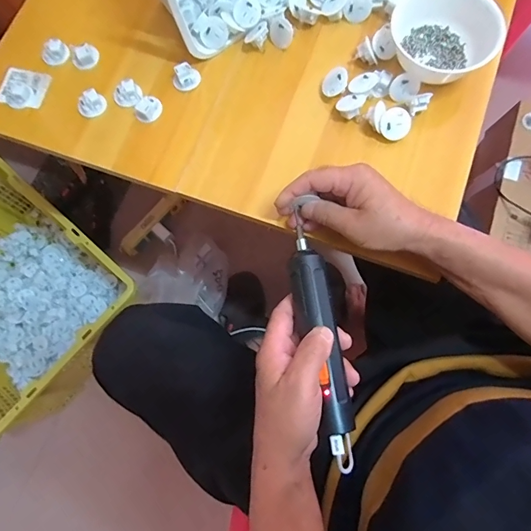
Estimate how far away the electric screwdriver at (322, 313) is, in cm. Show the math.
Edges: (297, 197), (343, 475)
Physical span parallel to the image plane ~ 26.0 cm
Apparent span = sqrt((343 - 297)**2 + (475 - 197)**2) = 282 px
Focal length ~ 390 px
Distance = focal length * physical span / apparent span = 390 * 26.0 / 282 = 36.0 cm
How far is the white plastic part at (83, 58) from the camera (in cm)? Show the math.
Edges: (71, 56), (100, 56)
Physical span parallel to the image plane ~ 3.5 cm
Apparent span = 100 - 71 = 29 px
Distance = focal length * physical span / apparent span = 390 * 3.5 / 29 = 47.1 cm
